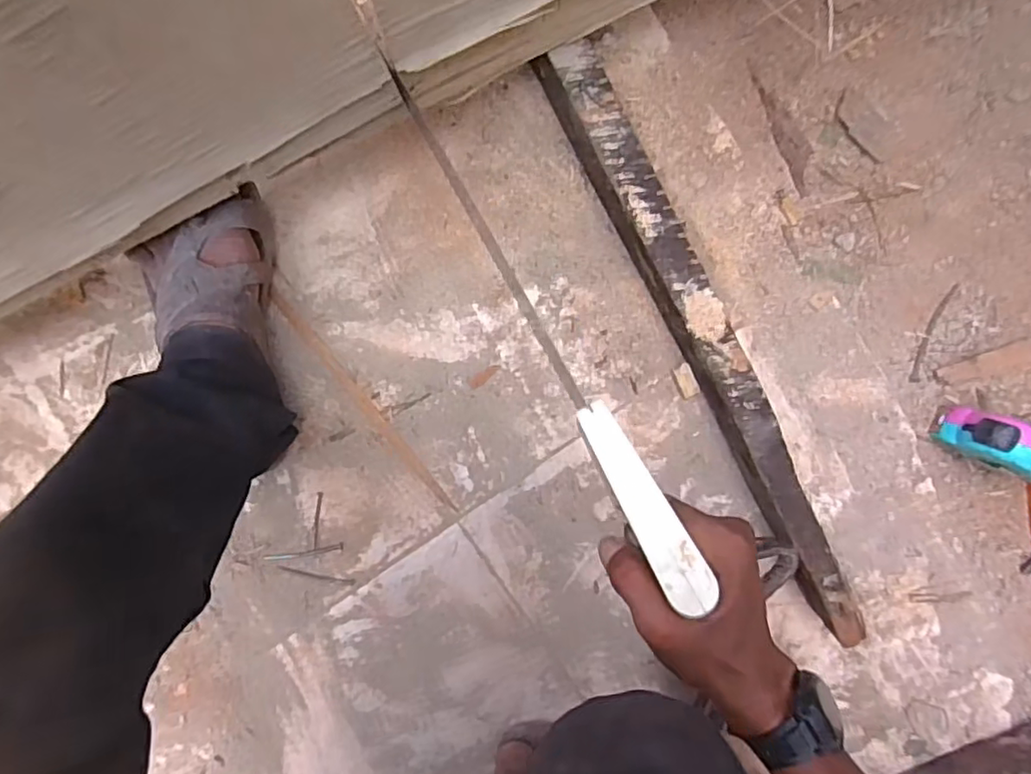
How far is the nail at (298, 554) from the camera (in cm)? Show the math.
Edge pixels: (263, 560), (344, 546)
Actual size ≈ 7.4 cm
Size in pixels = √((344 - 263)² + (560 - 546)²) = 82 px
Focal length ≈ 620 px
Distance from the camera = focal length × actual size / size in pixels = 620 × 7.4 / 82 = 56.0 cm
